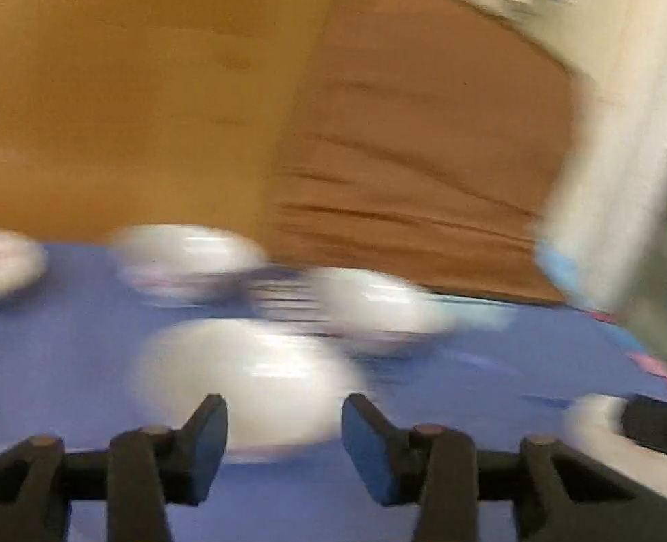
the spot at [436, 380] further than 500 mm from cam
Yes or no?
No
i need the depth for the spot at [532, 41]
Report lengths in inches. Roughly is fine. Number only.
19
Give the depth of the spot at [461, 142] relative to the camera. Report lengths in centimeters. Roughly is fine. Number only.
51
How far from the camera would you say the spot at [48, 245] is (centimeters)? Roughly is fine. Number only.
35
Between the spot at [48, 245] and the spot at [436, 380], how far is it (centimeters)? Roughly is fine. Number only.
30
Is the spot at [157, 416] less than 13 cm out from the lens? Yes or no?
No
